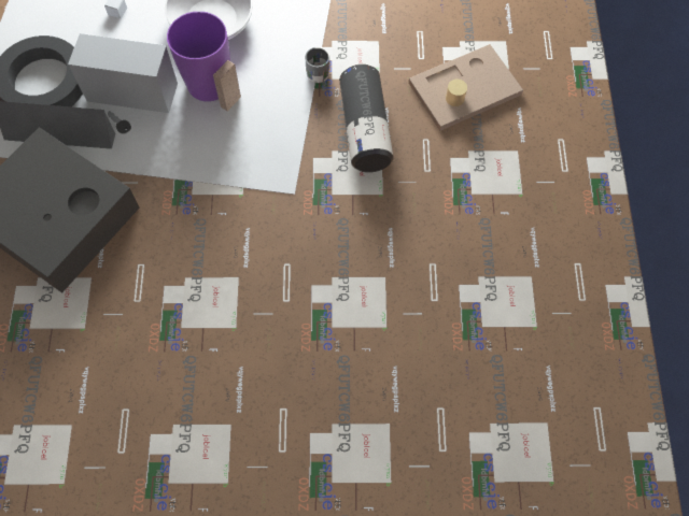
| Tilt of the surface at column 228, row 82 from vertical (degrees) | 0° |
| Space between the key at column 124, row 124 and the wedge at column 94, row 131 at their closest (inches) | 0.2 inches |
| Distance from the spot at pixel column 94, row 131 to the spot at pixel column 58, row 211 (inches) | 5.1 inches |
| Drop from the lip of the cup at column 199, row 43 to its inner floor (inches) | 3.7 inches |
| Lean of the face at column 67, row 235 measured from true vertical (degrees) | 90° |
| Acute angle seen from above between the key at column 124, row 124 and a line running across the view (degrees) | 47° |
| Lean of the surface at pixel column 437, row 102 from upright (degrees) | 90° |
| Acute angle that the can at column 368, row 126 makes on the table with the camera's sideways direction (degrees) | 83° |
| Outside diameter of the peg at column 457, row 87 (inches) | 1.0 inches |
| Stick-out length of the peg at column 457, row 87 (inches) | 1.0 inches |
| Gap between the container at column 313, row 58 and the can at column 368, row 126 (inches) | 1.0 inches |
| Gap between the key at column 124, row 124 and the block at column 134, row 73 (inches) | 0.4 inches |
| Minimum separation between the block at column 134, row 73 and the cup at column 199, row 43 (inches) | 0.2 inches |
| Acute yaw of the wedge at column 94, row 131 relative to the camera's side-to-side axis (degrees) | 5° |
